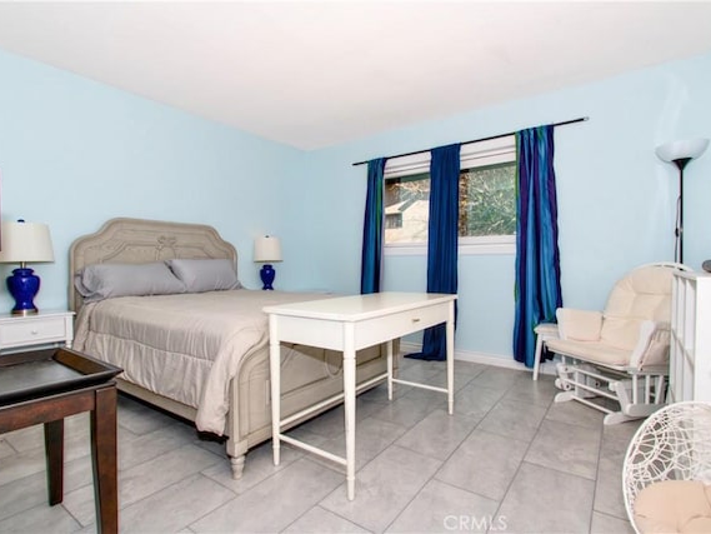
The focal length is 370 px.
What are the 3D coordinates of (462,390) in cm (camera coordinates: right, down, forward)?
(80, 92, 272)

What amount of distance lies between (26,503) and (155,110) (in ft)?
9.86

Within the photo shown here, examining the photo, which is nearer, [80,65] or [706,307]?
[706,307]

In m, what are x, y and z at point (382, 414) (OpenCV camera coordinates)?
(0.18, 0.94, 2.33)

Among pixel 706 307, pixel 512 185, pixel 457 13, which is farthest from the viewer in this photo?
pixel 512 185

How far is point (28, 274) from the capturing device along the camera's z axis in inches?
98.5

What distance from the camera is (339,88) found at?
10.1 ft

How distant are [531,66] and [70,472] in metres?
3.69

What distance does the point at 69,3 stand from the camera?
2.06 metres

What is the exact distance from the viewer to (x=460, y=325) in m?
3.57

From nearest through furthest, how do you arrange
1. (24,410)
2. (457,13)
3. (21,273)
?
(24,410) < (457,13) < (21,273)

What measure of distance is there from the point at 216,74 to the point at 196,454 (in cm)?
262

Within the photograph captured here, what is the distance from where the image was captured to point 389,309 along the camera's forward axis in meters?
1.66

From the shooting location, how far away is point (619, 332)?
2.50 meters

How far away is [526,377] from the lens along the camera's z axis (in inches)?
118

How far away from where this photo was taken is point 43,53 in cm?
258

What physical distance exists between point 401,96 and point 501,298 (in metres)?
2.01

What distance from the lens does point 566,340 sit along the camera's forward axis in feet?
8.35

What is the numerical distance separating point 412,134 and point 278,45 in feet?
6.00

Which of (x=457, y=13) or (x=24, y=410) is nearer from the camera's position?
(x=24, y=410)

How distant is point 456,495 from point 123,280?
8.71 ft

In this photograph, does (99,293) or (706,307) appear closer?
(706,307)

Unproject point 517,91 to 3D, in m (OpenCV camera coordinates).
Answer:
(1.38, -1.48, 3.08)
